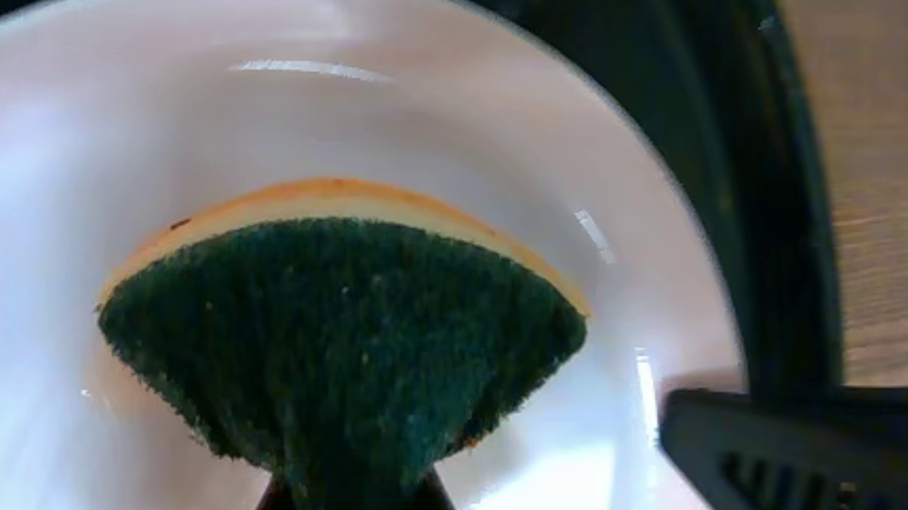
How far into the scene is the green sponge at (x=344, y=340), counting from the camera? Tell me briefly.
Looks like 77 millimetres.
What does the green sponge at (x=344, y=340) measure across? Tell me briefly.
Around 37 millimetres, I'd say.
